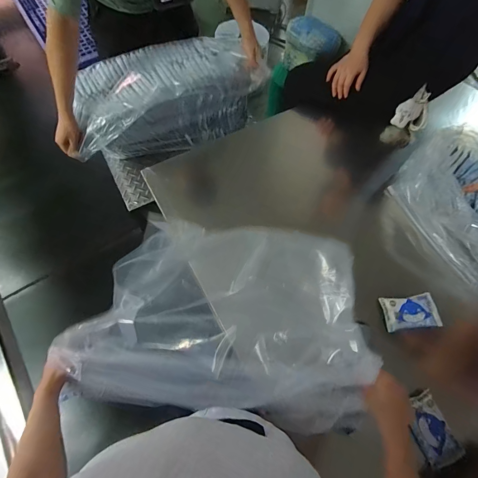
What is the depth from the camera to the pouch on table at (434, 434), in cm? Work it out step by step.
Edge pixels: (411, 393), (454, 463)
Actual span parallel to the image plane ~ 18.9 cm
Apparent span = sqrt((454 - 411)**2 + (463 - 393)**2) = 82 px
Focal length ~ 300 px
Distance = focal length * actual span / apparent span = 300 * 18.9 / 82 = 69.1 cm
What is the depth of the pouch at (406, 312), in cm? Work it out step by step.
Edge pixels: (383, 316), (437, 308)
Actual span parallel to the image plane ~ 14.4 cm
Apparent span = sqrt((437 - 383)**2 + (316 - 308)**2) = 55 px
Distance = focal length * actual span / apparent span = 300 * 14.4 / 55 = 78.5 cm
